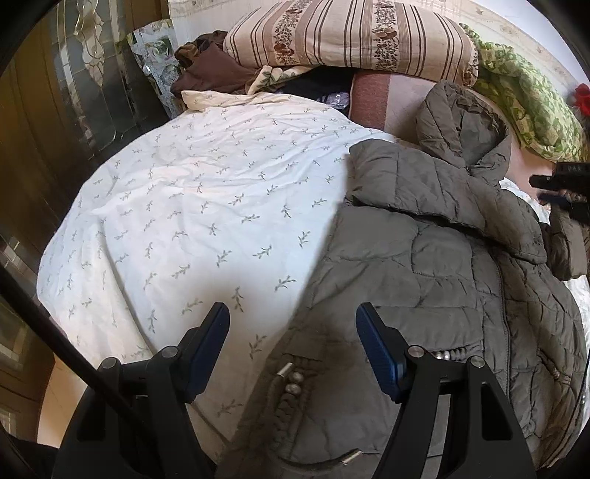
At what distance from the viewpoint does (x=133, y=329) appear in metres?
0.182

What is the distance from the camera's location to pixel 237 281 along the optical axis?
24.2 cm

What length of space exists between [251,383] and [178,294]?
0.409ft

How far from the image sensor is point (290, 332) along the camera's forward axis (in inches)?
7.46

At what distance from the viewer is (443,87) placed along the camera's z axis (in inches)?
12.95

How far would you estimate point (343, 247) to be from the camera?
243 mm

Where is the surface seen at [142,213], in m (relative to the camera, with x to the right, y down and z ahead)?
(-0.252, -0.054, 0.316)

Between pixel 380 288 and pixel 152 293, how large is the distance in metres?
0.250

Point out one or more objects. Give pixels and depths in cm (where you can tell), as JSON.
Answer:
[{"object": "striped floral pillow", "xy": [350, 37]}, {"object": "green patterned blanket", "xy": [527, 96]}, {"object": "grey-olive quilted hooded jacket", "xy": [443, 265], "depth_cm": 22.3}]

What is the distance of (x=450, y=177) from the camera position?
30.0 centimetres

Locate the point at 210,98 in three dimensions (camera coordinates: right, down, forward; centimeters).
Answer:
(-24.4, -43.0, 52.6)

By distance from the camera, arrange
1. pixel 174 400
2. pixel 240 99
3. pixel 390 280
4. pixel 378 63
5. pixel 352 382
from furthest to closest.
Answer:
pixel 240 99 > pixel 378 63 > pixel 390 280 > pixel 352 382 > pixel 174 400

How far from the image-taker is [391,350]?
0.073 metres

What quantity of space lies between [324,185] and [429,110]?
309 mm

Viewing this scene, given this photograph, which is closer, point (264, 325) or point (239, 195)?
point (264, 325)

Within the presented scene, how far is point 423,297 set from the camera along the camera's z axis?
7.84 inches

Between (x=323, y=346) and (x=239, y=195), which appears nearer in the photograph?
(x=323, y=346)

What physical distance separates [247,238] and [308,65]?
61.1cm
